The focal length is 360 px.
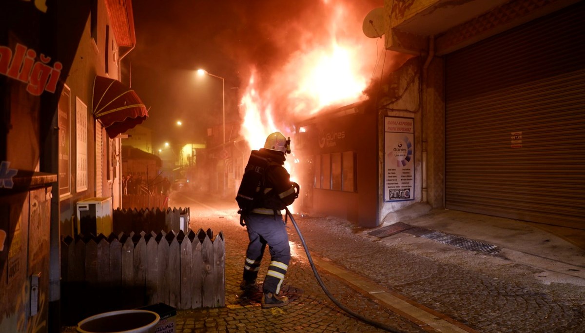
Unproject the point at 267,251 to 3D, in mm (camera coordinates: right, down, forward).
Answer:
(-555, 1874, 8000)

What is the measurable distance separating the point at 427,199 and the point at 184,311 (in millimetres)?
8179

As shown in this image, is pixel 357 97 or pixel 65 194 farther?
pixel 357 97

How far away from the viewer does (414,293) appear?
17.2 ft

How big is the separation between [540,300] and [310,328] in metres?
3.17

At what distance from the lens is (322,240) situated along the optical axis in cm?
927

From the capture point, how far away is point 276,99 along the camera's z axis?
791 inches

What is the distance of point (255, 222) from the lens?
16.1 ft

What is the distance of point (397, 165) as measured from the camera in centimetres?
1029

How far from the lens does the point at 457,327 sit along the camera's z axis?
4.10 m

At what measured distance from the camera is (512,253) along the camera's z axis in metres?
6.79

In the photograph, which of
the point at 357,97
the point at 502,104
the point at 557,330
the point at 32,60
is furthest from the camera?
the point at 357,97

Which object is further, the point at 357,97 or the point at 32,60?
the point at 357,97

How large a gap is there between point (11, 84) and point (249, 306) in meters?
3.51

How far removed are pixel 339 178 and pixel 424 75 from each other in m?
4.15

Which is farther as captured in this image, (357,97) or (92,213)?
(357,97)

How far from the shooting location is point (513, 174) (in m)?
8.56

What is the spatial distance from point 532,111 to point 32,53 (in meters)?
9.11

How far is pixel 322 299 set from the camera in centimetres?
500

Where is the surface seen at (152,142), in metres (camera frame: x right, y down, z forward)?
(-26.68, -4.64, 68.94)

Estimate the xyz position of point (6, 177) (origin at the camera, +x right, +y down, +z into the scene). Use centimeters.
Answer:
(-154, 6, 194)

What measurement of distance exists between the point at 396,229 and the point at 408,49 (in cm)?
508

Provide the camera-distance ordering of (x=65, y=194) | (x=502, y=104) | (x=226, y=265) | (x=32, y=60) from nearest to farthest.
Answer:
1. (x=32, y=60)
2. (x=65, y=194)
3. (x=226, y=265)
4. (x=502, y=104)
